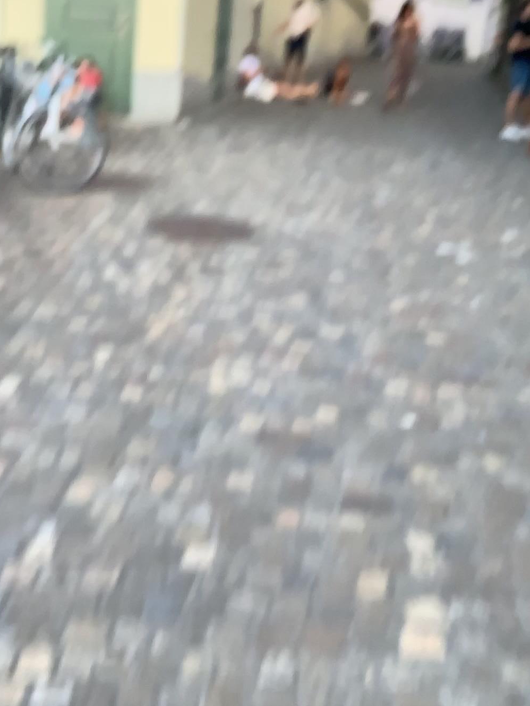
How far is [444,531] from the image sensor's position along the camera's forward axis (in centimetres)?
253

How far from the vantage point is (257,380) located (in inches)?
138

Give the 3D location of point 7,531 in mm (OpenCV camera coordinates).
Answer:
(-702, 486, 2330)

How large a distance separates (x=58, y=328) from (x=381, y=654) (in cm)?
233

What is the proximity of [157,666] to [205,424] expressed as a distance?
125cm

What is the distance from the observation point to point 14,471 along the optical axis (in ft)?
8.65

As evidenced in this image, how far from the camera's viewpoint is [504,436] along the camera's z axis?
320cm

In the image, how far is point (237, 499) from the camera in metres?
2.60

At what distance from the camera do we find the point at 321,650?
6.58 ft

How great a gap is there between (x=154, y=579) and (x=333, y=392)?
144 cm

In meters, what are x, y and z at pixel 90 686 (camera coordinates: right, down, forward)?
(-0.37, 0.70, 1.82)

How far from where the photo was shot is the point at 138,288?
450 cm

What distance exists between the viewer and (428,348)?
407 cm

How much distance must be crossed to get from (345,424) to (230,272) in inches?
77.3

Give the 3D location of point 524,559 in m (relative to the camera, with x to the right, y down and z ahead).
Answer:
(0.71, 0.57, 2.43)

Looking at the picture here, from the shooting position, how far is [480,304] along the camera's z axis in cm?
483
